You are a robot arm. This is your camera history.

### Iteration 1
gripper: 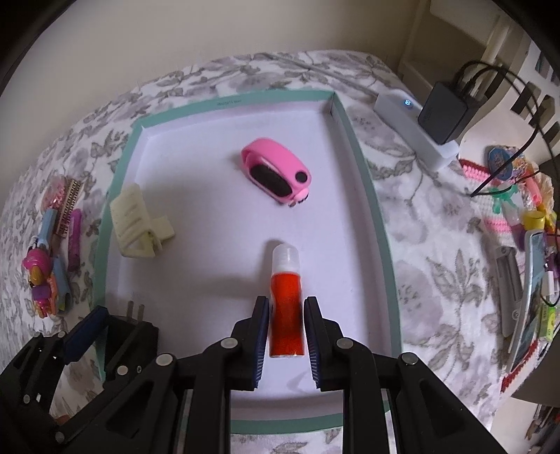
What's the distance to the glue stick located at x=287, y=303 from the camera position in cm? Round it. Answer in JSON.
{"value_cm": 12}

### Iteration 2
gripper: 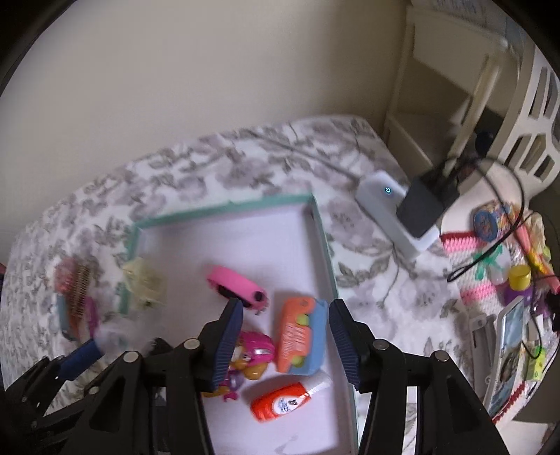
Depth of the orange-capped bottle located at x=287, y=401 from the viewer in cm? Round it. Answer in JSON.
{"value_cm": 15}
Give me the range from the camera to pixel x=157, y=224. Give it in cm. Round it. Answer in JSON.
{"value_cm": 24}
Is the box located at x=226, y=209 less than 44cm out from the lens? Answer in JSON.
{"value": true}

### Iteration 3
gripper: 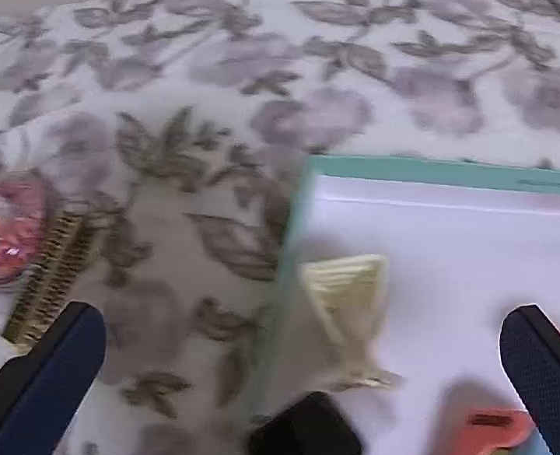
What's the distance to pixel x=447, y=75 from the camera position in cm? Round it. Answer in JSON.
{"value_cm": 28}
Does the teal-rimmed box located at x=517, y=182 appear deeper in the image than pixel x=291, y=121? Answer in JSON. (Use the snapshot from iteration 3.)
{"value": false}
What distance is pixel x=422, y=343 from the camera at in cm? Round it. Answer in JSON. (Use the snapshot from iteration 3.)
{"value_cm": 20}
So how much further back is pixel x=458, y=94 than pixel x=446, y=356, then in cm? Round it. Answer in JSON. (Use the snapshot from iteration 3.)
{"value_cm": 7}
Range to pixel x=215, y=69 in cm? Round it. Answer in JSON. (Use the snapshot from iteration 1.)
{"value_cm": 25}
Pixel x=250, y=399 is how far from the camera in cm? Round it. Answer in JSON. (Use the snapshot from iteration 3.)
{"value_cm": 20}
